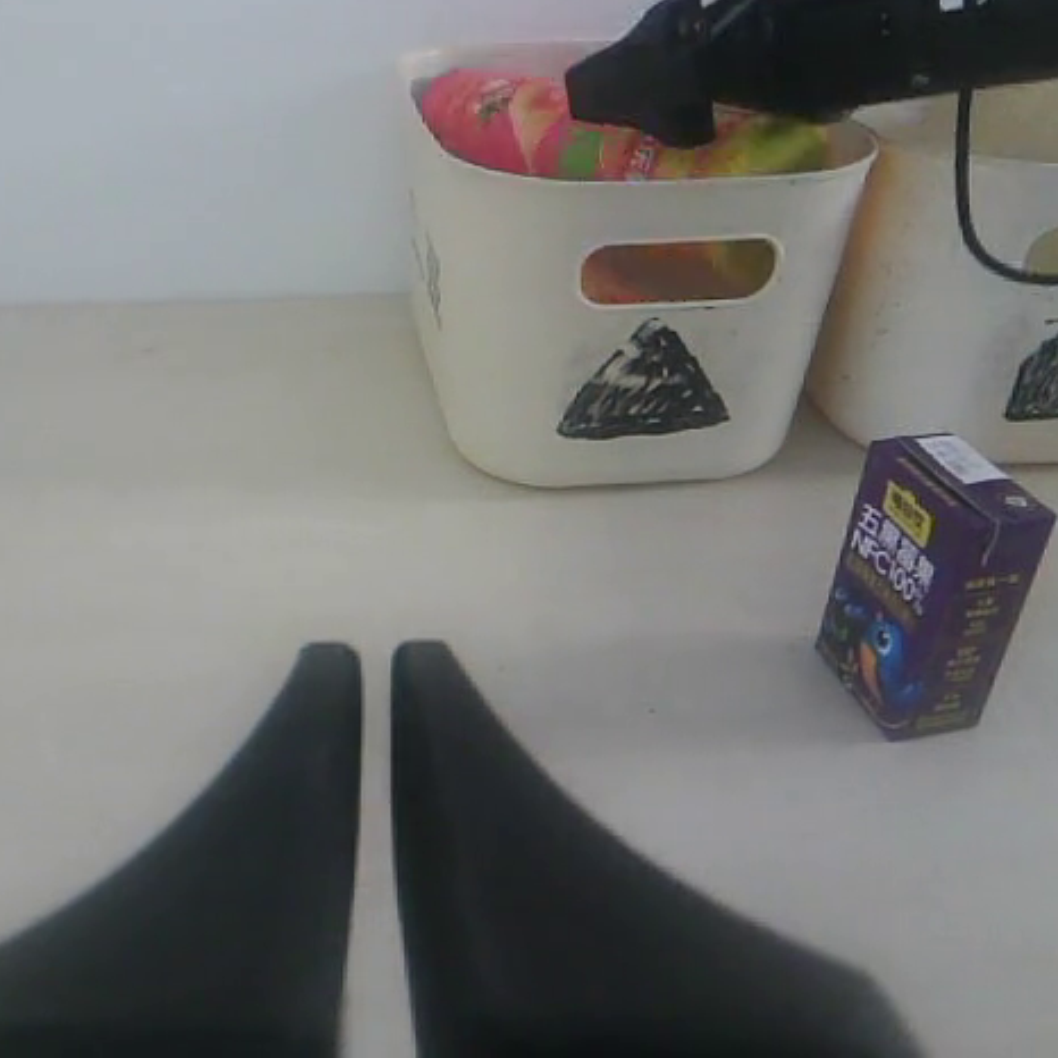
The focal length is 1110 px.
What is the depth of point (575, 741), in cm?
37.4
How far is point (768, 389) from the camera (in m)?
0.478
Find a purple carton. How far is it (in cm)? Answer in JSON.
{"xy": [943, 552], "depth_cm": 34.1}
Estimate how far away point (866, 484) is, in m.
0.373
